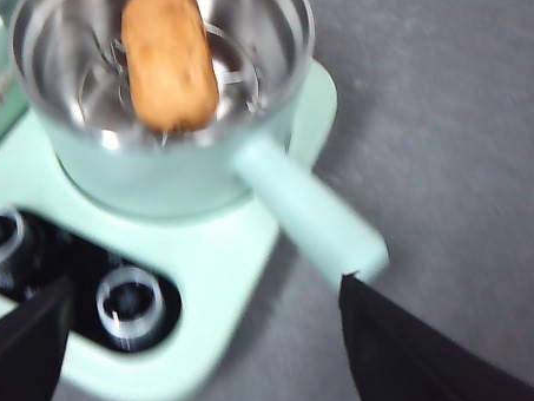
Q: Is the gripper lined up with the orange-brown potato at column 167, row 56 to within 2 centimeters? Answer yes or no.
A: no
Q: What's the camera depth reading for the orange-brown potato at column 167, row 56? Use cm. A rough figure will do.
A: approximately 27 centimeters
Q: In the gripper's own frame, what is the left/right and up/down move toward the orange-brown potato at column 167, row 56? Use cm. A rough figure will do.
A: 2 centimeters left / 3 centimeters up
